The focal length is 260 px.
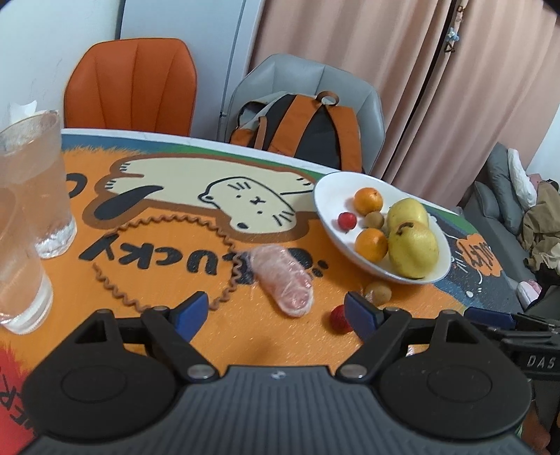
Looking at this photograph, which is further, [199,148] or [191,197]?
[199,148]

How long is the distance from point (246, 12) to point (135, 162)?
0.780 meters

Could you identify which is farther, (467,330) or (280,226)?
(280,226)

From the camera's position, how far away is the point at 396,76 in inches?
47.22

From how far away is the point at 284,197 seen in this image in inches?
14.20

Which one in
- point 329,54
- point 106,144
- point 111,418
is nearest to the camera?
point 111,418

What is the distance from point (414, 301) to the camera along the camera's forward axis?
0.907ft

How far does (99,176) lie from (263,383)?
1.201ft

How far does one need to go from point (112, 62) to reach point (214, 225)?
0.846 meters

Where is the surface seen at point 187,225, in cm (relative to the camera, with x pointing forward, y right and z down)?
(27.8, -10.0, -0.9)

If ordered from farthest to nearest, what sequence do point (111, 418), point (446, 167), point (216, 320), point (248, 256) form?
1. point (446, 167)
2. point (248, 256)
3. point (216, 320)
4. point (111, 418)

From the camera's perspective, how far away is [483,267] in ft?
1.237

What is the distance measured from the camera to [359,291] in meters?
0.270

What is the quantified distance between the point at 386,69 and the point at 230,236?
58.32 inches

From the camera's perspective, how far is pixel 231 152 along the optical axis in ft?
1.393

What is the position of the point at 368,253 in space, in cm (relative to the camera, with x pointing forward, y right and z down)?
(27.5, 10.0, 2.3)

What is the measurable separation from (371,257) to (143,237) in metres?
0.248

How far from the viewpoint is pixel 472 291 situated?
31.8 cm

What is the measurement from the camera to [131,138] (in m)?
0.393

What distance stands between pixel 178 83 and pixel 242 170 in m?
0.626

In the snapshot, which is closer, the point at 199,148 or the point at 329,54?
the point at 199,148

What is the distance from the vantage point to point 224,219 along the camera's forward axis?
0.980 feet

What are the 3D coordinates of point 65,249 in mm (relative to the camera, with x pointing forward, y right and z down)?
(203, -219, 17)
